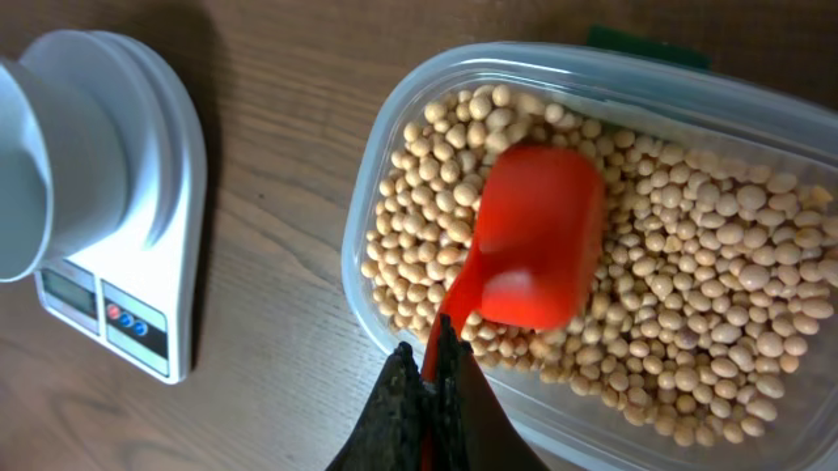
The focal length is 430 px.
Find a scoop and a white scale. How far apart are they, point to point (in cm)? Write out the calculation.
Scoop: at (521, 283), depth ≈ 12.4 cm
White scale: at (118, 289), depth ≈ 29.1 cm
Gap across the image ≈ 23.7 cm
Depth gap = 29.1 − 12.4 = 16.7 cm
Total distance = √(gap across the image² + depth gap²) = √(23.7² + 16.7²) = 29.0 cm
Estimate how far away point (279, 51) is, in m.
0.24
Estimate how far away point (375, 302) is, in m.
0.16
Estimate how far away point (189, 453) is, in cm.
32.6
